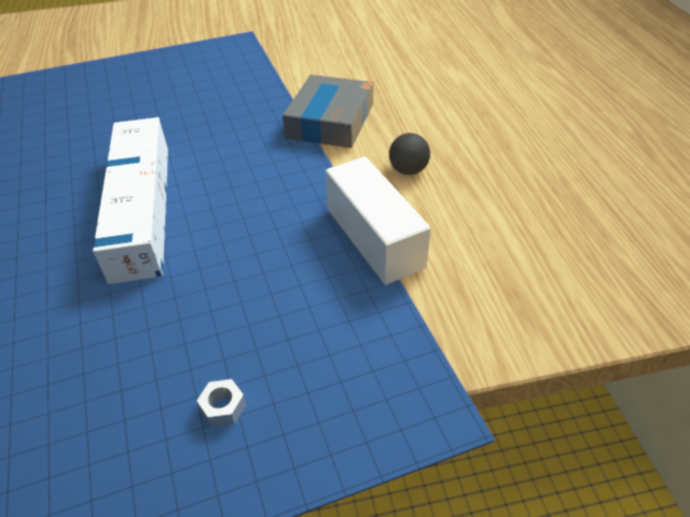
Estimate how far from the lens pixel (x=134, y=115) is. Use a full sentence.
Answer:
The camera is separated from pixel (x=134, y=115) by 65.5cm.
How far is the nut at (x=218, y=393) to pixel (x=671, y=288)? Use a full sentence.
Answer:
Taking depth into account, the nut at (x=218, y=393) and pixel (x=671, y=288) are 35.2cm apart.
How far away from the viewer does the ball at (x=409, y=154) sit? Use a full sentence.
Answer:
The distance between the lens and the ball at (x=409, y=154) is 54.1cm.
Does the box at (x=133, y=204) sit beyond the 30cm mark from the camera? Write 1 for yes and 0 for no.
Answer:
1
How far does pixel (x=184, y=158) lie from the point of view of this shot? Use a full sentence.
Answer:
Looking through the camera, pixel (x=184, y=158) is about 59.5cm away.
